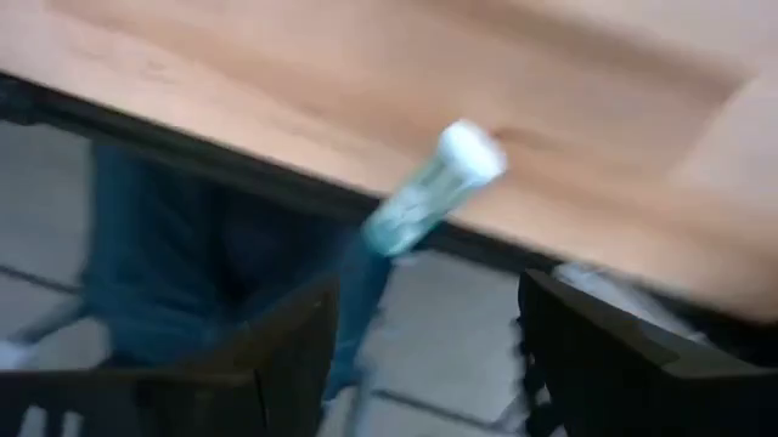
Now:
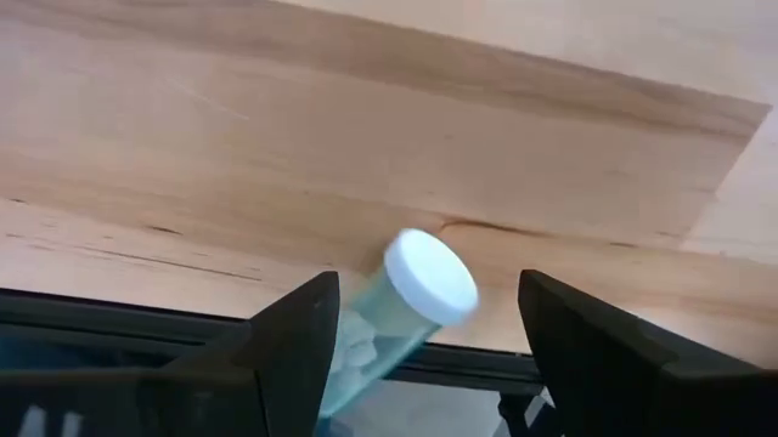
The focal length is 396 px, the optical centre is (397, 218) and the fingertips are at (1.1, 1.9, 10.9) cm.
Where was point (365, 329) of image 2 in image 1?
[425, 197]
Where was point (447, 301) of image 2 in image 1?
[479, 172]
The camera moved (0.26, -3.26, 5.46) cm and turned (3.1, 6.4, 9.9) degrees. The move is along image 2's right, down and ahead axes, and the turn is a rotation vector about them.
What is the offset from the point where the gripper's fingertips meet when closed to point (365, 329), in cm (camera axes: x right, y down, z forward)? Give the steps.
Match in image 1: (425, 197)
Lens distortion: small
Without the rotation = (425, 197) rotated by (-3.1, -6.4, -9.9) degrees = (379, 218)
Shift in y = 218 - 329 = -111 px
Pixels from centre = 218 - 218 = 0 px
Depth = (focal length * move down - pixels from centre * move ahead) / shift = (396 * (-3.26) - 0 * 5.46) / (-111) = (-1290.96 - 0) / (-111) = -1290.96 / (-111) = 11.6 cm
Right of the camera = (x - centre x) * depth / focal length = (365 - 397) * 11.6 / 396 = -0.9 cm
Down from the camera = (y - centre y) * depth / focal length = (329 - 218) * 11.6 / 396 = 3.3 cm
Offset = (right, down, depth) - fingertips = (-0.9, 3.3, 11.6) - (1.1, 1.9, 10.9) = (-2.0, 1.4, 0.7) cm
Would closing now pinch that exact spot? maybe
